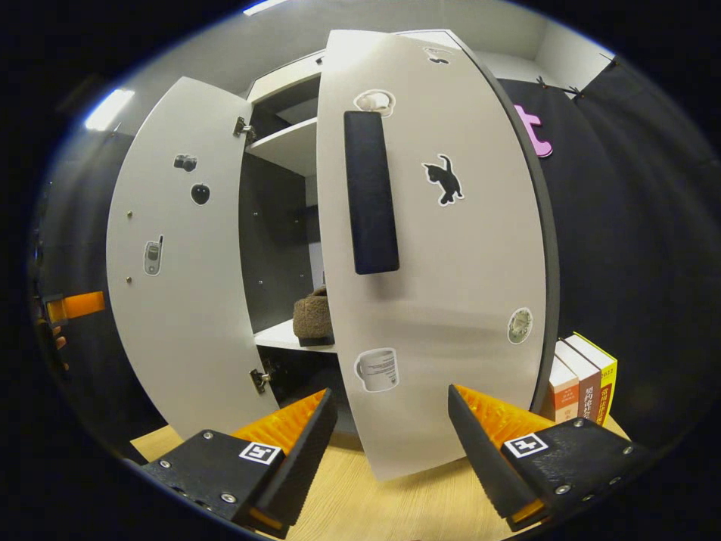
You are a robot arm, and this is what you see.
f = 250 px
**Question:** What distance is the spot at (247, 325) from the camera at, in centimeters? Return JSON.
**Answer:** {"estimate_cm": 42.7}

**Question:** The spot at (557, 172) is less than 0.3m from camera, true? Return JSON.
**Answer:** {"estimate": false}

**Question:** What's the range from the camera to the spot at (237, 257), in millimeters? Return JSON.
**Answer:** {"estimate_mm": 426}

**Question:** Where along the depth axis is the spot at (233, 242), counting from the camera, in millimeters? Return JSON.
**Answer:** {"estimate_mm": 417}

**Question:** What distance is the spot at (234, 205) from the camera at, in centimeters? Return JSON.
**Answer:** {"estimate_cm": 42.0}

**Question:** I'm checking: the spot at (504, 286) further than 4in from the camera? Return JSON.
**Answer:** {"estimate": true}

